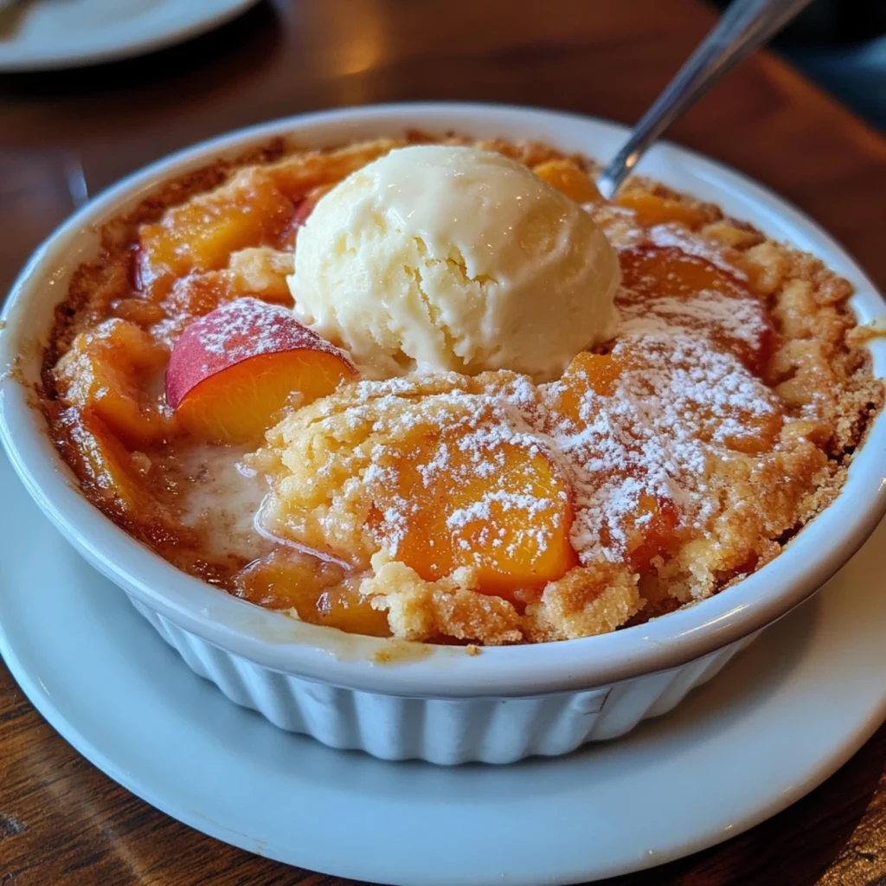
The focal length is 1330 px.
1. What's the biggest dimension of the scoop of vanilla ice cream? Tell me briefly.
Probably 60 millimetres.
2. What's the biggest dimension of the peach cobbler? Tell me briefly.
Probably 151 millimetres.
3. What depth would a depth sensor at the camera report for the peach slice with red skin near (247, 370)? Tell me briefly.
Close to 238 millimetres.
4. Where along the depth axis is the scoop of vanilla ice cream, counting from the camera? Answer in a sentence.
The camera is 247 millimetres from the scoop of vanilla ice cream.
5. Is the cooked peach piece near (480, 510) more than 50 millimetres wide, edge to edge? Yes or no?
no
